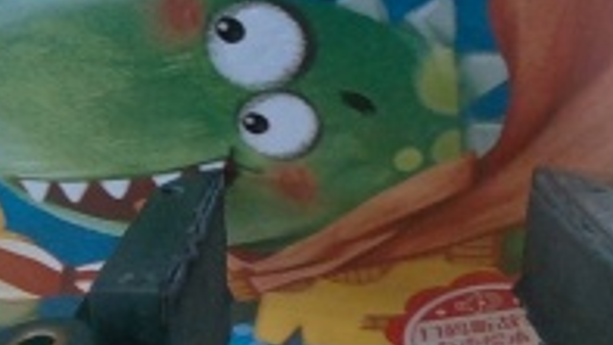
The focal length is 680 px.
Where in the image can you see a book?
175,10
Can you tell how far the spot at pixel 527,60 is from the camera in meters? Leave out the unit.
0.089
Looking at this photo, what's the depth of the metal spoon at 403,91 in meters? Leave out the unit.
Not in view
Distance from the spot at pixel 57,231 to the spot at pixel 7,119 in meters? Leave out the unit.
0.021
